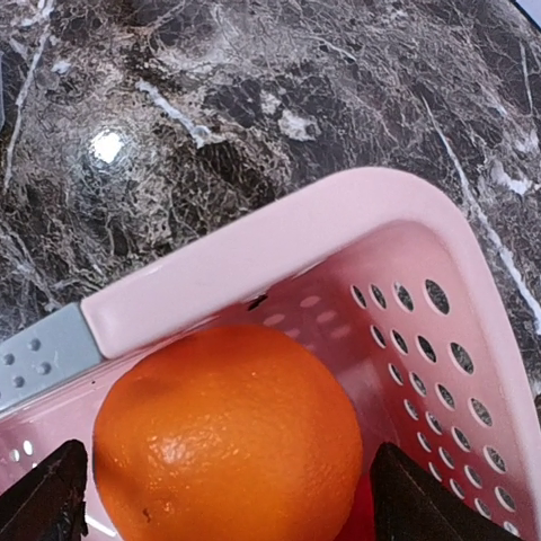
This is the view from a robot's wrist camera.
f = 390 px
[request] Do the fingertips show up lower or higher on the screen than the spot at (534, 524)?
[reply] Higher.
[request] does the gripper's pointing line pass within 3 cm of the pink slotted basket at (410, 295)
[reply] No.
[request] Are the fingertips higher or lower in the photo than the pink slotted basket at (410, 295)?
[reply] Lower.
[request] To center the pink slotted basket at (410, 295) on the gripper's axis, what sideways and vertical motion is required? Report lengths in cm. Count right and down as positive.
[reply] (4.3, -4.5)
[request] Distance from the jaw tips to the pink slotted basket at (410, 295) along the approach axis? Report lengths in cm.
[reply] 1.2
